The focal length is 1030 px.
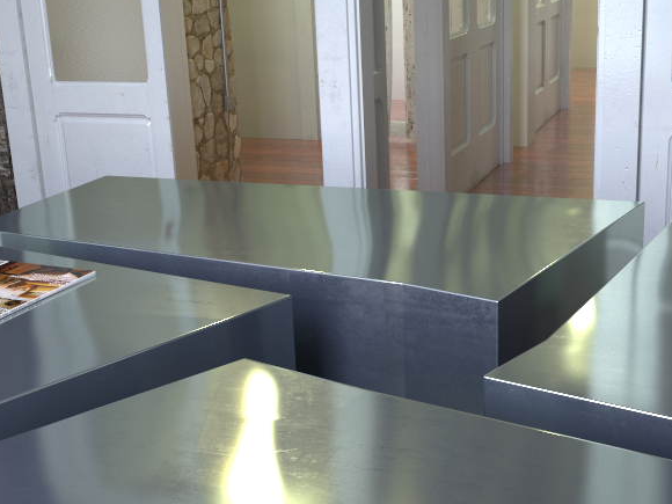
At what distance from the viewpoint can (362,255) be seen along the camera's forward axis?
161 centimetres

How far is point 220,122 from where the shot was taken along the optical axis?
4865 mm

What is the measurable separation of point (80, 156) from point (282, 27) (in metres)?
2.88

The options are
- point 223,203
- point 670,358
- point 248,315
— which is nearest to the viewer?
point 670,358

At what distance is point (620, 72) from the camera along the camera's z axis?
266cm

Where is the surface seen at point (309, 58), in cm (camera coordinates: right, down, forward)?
(-15, -114, 602)

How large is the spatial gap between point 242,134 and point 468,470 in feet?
18.2

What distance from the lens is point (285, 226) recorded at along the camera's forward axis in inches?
70.9

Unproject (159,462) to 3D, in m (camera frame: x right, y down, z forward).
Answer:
(-0.17, 0.20, 0.99)

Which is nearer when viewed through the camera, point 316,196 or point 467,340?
point 467,340

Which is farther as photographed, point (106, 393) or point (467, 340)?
point (467, 340)

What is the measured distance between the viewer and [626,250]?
5.90 ft

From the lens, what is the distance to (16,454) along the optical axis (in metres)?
1.03

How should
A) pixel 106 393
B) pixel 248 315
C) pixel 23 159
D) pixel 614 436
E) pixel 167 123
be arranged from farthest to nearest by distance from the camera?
pixel 23 159 > pixel 167 123 > pixel 248 315 > pixel 106 393 > pixel 614 436

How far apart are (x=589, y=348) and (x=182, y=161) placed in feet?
11.4

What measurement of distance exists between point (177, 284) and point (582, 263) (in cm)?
64

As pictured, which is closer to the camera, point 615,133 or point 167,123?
point 615,133

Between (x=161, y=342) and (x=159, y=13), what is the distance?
2049 millimetres

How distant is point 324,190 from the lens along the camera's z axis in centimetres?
205

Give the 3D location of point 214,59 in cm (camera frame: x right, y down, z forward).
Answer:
(-56, -89, 478)

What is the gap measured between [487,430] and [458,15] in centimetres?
491

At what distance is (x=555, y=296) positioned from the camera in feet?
5.10

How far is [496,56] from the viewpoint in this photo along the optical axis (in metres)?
5.07
